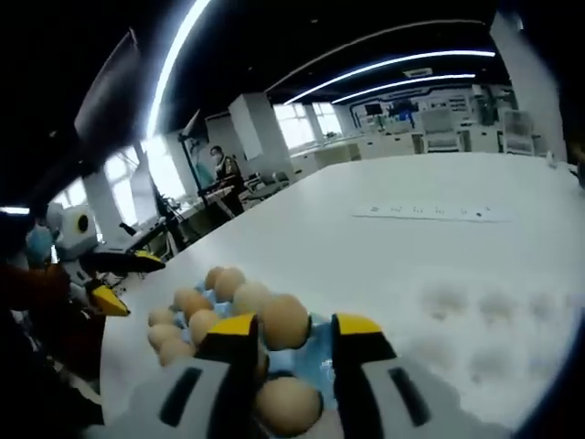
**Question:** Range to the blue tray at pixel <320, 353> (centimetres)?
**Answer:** Around 11.7 centimetres.

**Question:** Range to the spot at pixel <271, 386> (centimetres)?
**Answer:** Around 7.6 centimetres.

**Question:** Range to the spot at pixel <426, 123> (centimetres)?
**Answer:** Around 156.8 centimetres.

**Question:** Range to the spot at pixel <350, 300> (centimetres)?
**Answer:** Around 18.5 centimetres.

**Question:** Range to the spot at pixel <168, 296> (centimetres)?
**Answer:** Around 30.4 centimetres.

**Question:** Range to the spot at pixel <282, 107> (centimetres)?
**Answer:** Around 508.0 centimetres.

